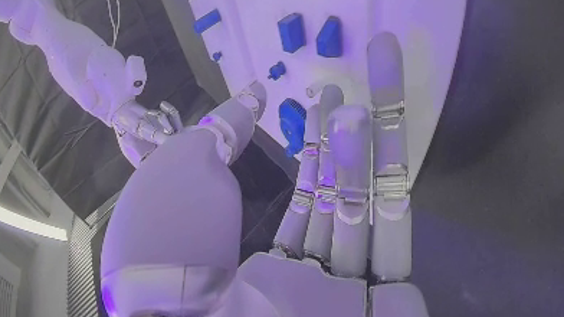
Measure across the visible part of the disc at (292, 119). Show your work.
Real size ≈ 6.2 cm
Edge pixels: (292, 100), (292, 154)
Apparent size = 154 − 100 = 54 px
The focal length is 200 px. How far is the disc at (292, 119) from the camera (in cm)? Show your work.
Depth = focal length × real size / apparent size = 200 × 6.2 / 54 = 23.0 cm
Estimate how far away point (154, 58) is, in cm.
94.1
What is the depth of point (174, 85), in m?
1.080
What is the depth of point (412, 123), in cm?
11.2
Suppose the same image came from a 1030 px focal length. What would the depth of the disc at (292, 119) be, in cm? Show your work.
Depth = focal length × real size / apparent size = 1030 × 6.2 / 54 = 118.3 cm
